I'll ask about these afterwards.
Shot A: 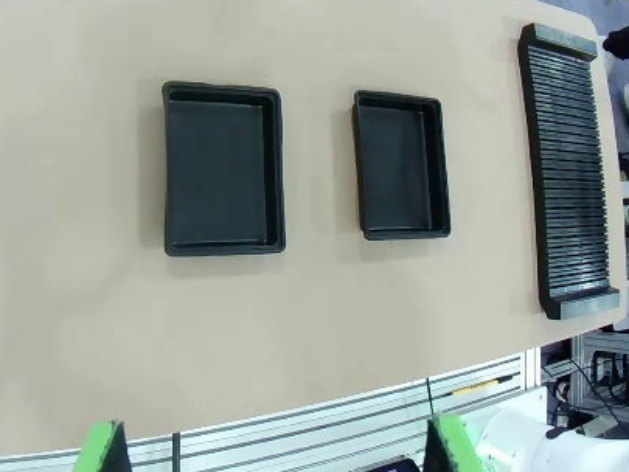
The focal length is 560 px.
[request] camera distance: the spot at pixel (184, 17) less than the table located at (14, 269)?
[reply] no
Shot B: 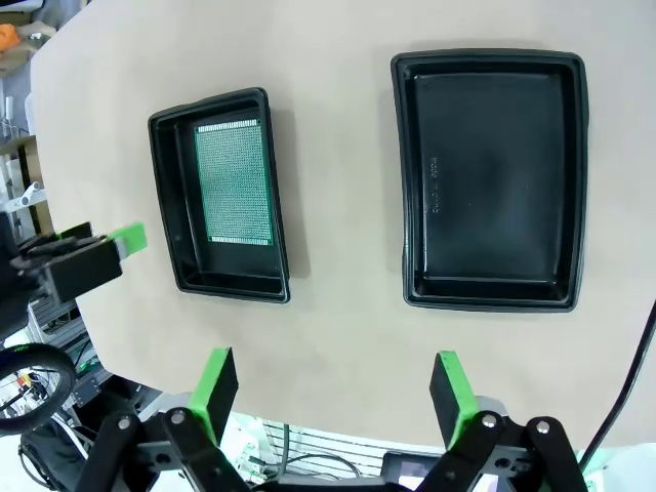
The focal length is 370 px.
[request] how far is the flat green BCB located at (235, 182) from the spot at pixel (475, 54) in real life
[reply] roughly 0.238 metres
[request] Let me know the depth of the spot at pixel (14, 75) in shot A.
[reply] roughly 0.529 metres
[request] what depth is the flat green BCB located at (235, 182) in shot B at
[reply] roughly 0.339 metres
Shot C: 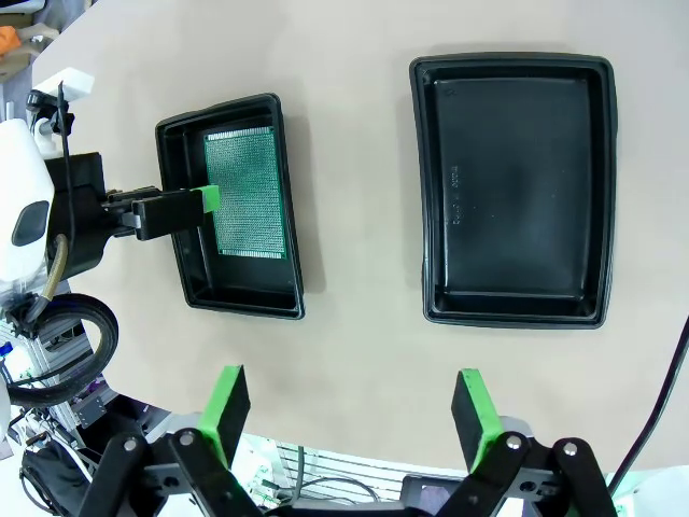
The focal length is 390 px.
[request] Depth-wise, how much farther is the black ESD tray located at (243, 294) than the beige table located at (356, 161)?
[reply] roughly 0.075 metres
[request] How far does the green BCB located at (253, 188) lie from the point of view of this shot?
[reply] roughly 0.336 metres
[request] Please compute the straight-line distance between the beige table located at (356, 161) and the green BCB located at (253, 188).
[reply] roughly 0.100 metres
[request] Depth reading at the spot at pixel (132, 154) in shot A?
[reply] roughly 0.587 metres
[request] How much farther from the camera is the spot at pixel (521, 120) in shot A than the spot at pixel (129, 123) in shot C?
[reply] 0.485 metres
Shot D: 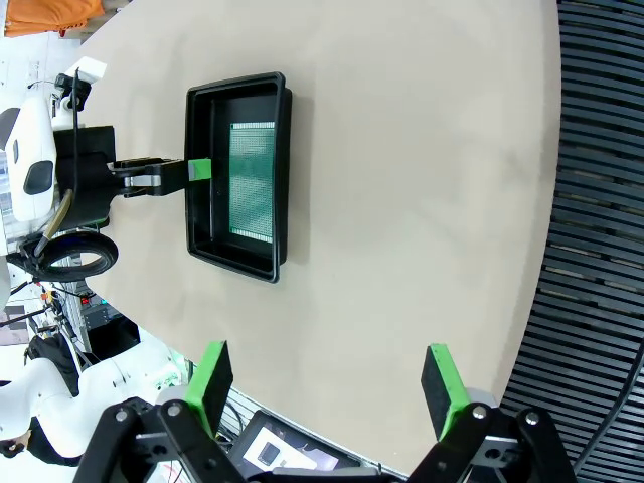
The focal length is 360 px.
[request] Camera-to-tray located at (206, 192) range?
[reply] roughly 0.388 metres
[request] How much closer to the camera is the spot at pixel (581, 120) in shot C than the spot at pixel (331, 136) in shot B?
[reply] 0.072 metres
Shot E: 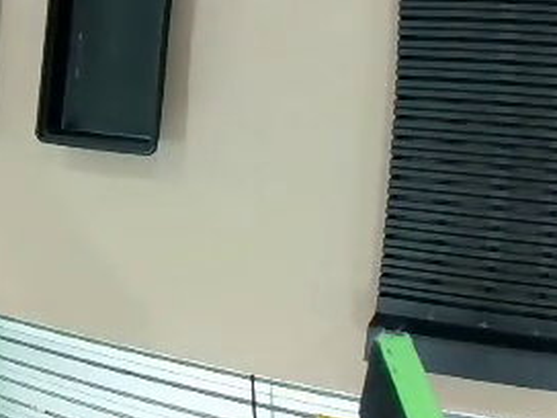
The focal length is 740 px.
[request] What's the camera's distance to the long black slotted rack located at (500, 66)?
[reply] roughly 0.546 metres
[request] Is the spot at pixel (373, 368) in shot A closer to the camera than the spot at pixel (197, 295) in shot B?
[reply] no
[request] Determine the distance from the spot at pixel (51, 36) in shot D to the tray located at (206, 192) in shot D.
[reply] roughly 3.380 metres
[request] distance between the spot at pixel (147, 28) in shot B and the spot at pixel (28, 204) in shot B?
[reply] roughly 1.270 metres
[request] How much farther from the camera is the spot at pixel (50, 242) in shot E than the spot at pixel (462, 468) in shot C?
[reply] 0.376 metres
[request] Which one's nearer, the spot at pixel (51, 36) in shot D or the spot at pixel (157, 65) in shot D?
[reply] the spot at pixel (157, 65) in shot D
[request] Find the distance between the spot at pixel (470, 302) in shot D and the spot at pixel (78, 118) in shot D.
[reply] roughly 0.825 metres
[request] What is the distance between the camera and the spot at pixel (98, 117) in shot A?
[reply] roughly 0.572 metres
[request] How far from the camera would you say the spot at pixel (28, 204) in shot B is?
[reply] roughly 1.107 metres
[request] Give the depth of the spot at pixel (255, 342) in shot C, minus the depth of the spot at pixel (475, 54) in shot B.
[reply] 0.199 metres
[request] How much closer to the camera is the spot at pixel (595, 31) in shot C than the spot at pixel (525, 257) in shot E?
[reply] 0.359 metres
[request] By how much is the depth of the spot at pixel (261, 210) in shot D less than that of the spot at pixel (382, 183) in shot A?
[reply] 0.371 metres
